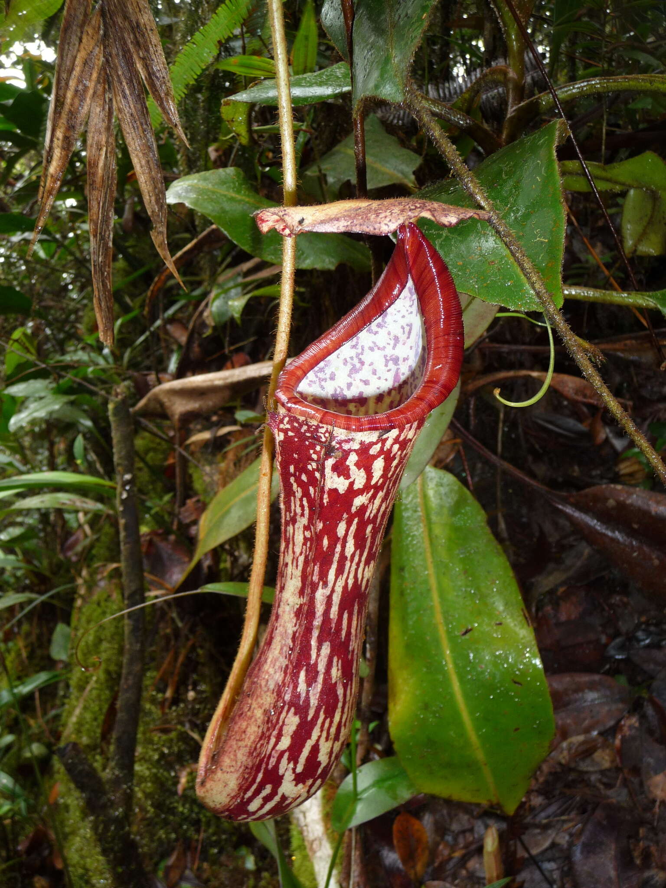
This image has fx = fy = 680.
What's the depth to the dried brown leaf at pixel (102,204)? It's roughly 9.9 in from the lens.
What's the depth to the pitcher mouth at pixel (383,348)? It's roughly 10.0 in from the lens.
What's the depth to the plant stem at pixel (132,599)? It's roughly 13.2 in from the lens.
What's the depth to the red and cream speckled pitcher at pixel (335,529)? It's roughly 8.7 in from the lens.
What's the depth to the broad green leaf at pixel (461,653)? It's roughly 10.8 in from the lens.
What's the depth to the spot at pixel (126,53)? It's roughly 9.5 in from the lens.
